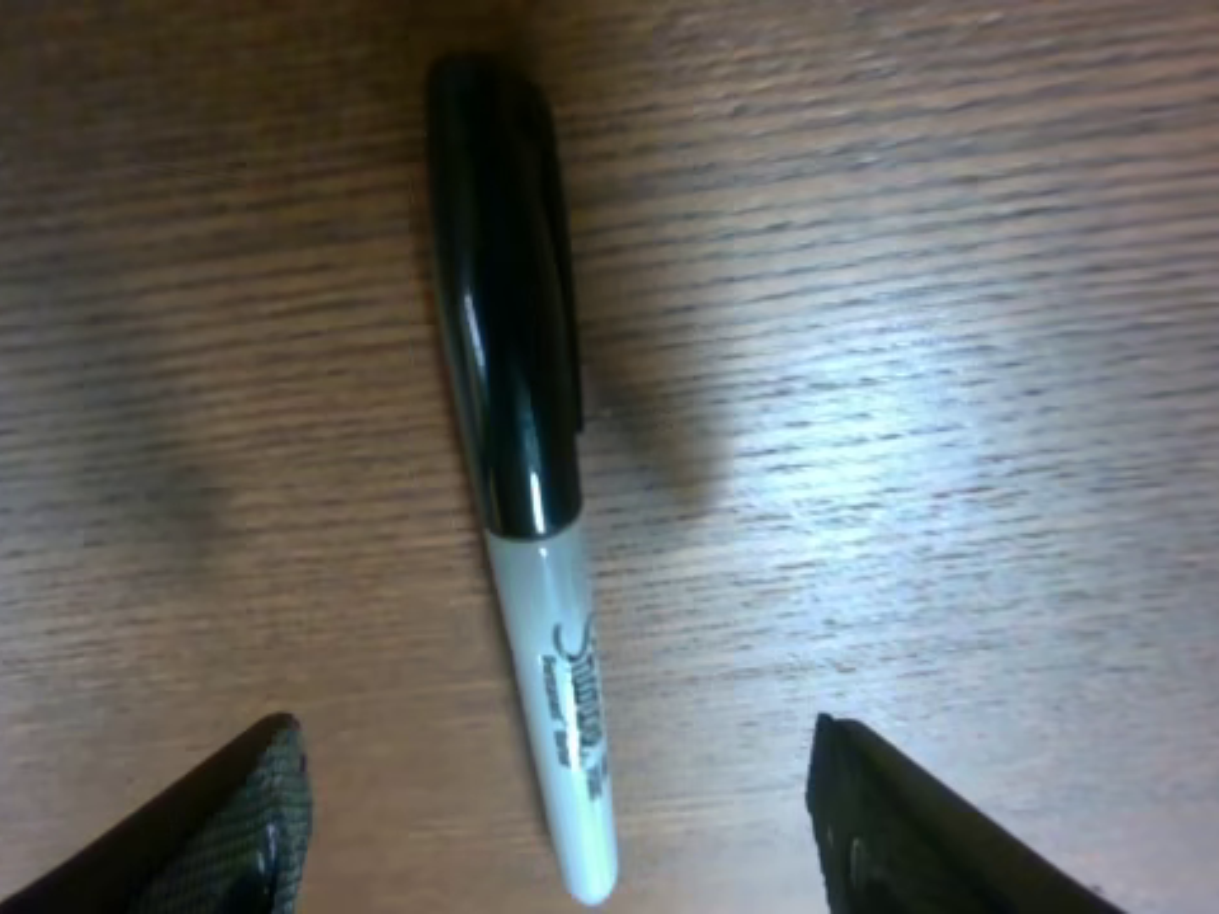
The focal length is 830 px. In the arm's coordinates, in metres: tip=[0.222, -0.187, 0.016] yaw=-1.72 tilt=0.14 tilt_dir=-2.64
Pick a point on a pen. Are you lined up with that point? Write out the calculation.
Pen: at (506, 303)
Spot straight below the gripper: (552, 649)
Offset right in the image ≈ -0.004 m
Offset up in the image ≈ 0.049 m
Image right, in the arm's axes = (cos(yaw), sin(yaw)) = (cos(-1.72), sin(-1.72)) = (-0.149, -0.989)
Image up, in the arm's axes = (-sin(yaw), cos(yaw)) = (0.989, -0.149)
Move = offset right × image right + offset up × image up = -0.004 × (-0.149, -0.989) + 0.049 × (0.989, -0.149) = (0.049, -0.003) m
Goal = tip + move = (0.222, -0.187) + (0.049, -0.003) = (0.271, -0.190) m
Distance to move = √(0.049² + (-0.003)²) = 0.049 m
Lined up (within 0.02 m)? 0.049 ≥ 0.02, so no
